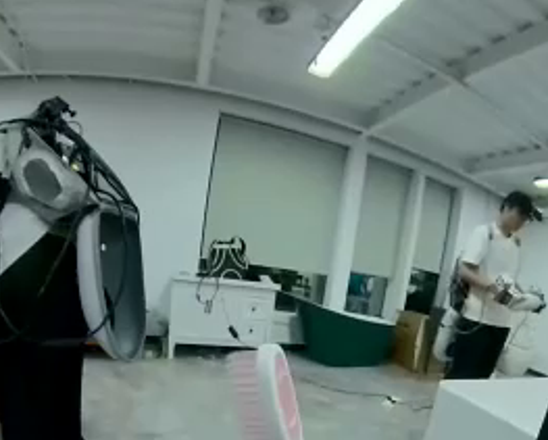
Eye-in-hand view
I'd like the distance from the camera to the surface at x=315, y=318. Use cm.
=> 318 cm.
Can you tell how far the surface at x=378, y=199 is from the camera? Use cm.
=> 417 cm.
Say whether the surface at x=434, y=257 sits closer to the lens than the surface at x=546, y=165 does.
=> No.
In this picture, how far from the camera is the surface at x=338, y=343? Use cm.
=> 303 cm.
